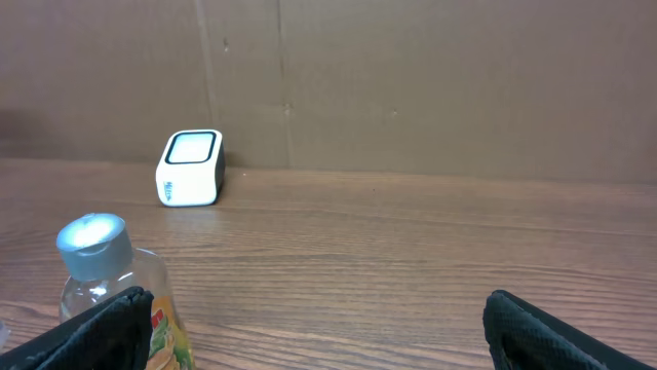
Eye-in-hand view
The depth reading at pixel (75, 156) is 733 mm.
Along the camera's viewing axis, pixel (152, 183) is 604 mm out.
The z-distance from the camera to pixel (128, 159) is 711 mm.
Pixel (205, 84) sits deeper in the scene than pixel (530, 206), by 102 mm.
